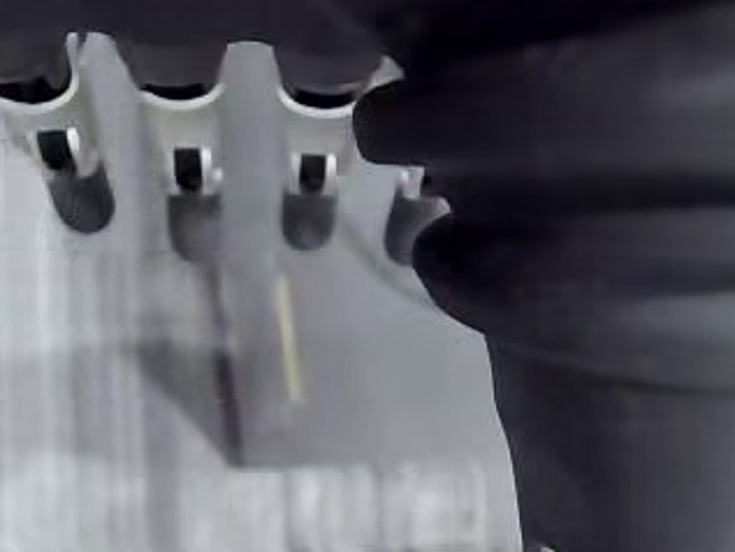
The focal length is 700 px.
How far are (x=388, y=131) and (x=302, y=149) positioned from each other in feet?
0.259

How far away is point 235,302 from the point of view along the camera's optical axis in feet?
1.932

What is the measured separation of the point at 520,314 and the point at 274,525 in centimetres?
58.2

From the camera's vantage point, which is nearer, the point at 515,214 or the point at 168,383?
the point at 515,214

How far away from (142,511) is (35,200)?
0.277m

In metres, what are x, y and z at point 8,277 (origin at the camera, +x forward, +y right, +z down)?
(0.538, -0.292, -0.002)

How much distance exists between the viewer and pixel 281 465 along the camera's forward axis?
0.542 meters

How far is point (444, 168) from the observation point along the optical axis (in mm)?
70

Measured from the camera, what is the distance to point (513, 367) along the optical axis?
0.072 meters

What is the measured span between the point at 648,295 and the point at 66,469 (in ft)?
1.804

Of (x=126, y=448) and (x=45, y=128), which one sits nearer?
(x=45, y=128)

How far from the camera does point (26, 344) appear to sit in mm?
529

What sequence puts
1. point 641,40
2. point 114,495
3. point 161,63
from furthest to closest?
point 114,495 > point 161,63 > point 641,40

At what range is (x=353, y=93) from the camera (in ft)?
0.407

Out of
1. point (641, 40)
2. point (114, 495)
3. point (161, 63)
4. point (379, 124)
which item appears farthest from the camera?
point (114, 495)

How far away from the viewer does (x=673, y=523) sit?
64 mm

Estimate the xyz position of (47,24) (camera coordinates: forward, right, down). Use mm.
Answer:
(97, -44, -35)

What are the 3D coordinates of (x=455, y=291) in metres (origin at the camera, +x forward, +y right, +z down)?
(0.074, 0.009, 0.002)

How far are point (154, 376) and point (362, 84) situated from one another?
0.508 metres

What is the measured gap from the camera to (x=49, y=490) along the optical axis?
50.6cm

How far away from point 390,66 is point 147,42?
35mm

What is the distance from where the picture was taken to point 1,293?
0.531 m

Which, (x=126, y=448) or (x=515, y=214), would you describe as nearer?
(x=515, y=214)
